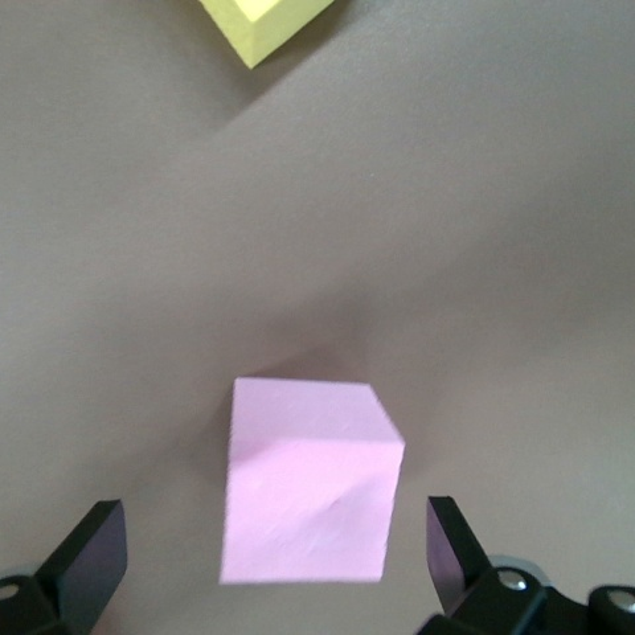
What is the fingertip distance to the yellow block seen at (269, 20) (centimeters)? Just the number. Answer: 14.8
